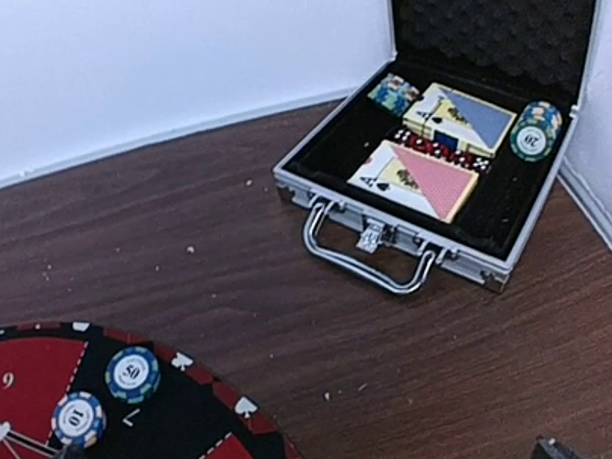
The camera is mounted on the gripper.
which one is more distant the surface at [367, 327] or the surface at [538, 399]
the surface at [367, 327]
What's the range from the camera to the surface at [314, 374]?
about 333 mm
So how far away from us is the surface at [26, 411] in this picture?
about 328 mm
Compare the depth of the surface at [237, 73] and the surface at [241, 434]. Which is farther?
the surface at [237, 73]
Depth of the surface at [334, 226] from the viewer?
about 419 mm
I'd like to know the distance between the surface at [241, 434] and the surface at [237, 73].
about 364 mm
